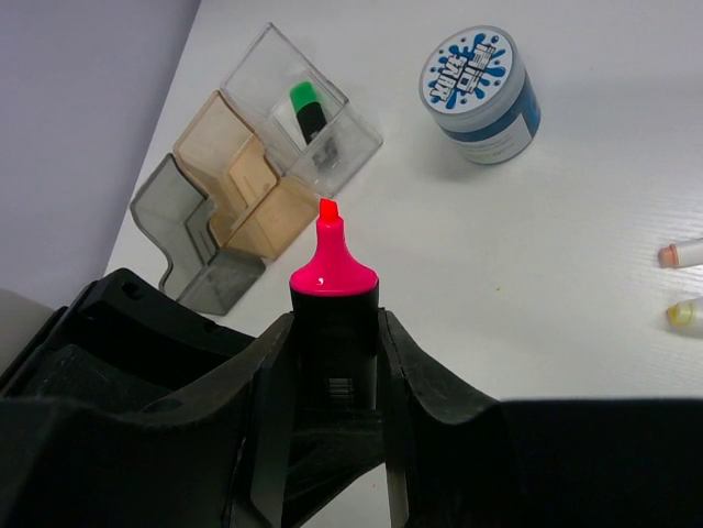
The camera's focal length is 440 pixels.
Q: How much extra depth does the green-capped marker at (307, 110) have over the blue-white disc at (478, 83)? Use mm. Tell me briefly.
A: Roughly 154 mm.
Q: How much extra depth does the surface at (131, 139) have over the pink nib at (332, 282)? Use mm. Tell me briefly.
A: Roughly 483 mm.
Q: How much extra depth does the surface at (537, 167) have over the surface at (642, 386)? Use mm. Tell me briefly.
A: Roughly 62 mm.
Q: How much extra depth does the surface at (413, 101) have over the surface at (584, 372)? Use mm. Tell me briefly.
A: Roughly 118 mm.
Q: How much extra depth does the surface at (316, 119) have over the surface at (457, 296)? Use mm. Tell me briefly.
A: Roughly 101 mm.
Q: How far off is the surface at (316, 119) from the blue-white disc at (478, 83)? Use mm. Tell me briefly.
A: About 188 mm.
